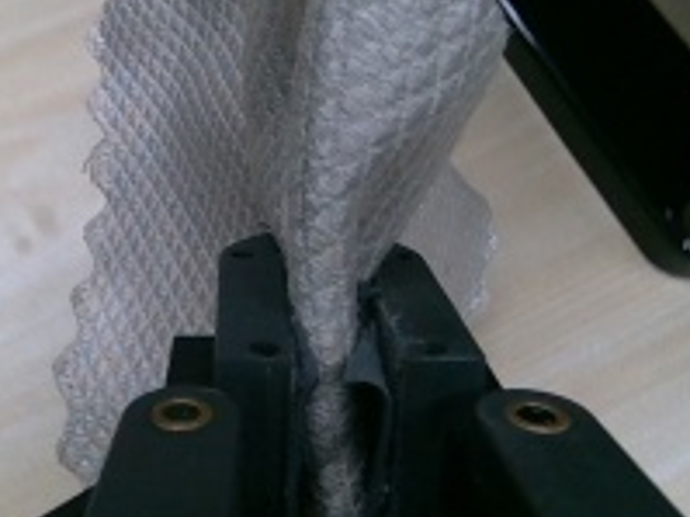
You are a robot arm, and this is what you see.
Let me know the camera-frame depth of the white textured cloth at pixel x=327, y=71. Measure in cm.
about 8.8 centimetres
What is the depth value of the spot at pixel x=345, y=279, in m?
about 0.094 metres
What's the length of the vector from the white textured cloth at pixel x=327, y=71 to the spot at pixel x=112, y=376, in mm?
about 110 millimetres
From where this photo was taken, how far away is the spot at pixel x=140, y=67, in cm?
about 18.8 centimetres
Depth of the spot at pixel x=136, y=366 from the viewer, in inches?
about 6.7 inches
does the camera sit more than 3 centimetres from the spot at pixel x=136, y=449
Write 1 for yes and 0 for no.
1
